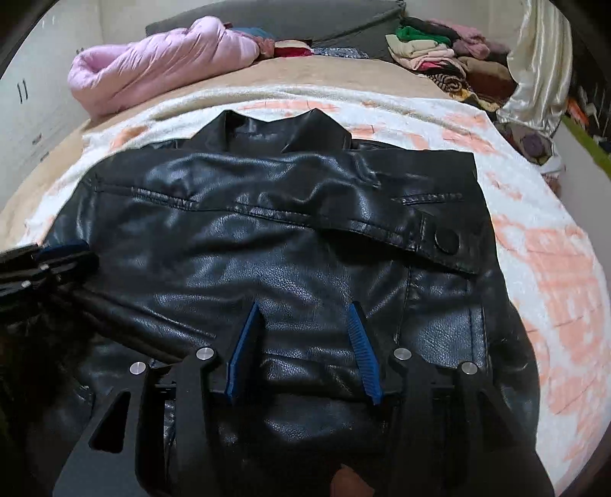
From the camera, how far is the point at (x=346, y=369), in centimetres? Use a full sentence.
The camera sees the point at (x=346, y=369) at a depth of 9.9 centimetres.
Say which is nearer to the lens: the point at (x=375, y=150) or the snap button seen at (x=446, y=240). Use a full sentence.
The point at (x=375, y=150) and the snap button seen at (x=446, y=240) differ in depth, and the closer of them is the snap button seen at (x=446, y=240).
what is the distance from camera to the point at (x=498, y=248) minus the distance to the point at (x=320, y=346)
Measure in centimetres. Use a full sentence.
With the point at (x=320, y=346) set to zero depth, the point at (x=498, y=248) sits at 4.8 centimetres.
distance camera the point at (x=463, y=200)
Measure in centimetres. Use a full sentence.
Looking through the camera, the point at (x=463, y=200) is about 14.1 centimetres away.
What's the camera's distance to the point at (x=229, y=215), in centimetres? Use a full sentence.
Looking through the camera, the point at (x=229, y=215) is about 14.2 centimetres away.
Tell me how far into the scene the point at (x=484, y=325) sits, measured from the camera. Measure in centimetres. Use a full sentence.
From the look of it, the point at (x=484, y=325) is 9.8 centimetres from the camera.
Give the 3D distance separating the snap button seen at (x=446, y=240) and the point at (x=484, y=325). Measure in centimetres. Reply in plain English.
Straight-line distance, the snap button seen at (x=446, y=240) to the point at (x=484, y=325): 5.7 centimetres.
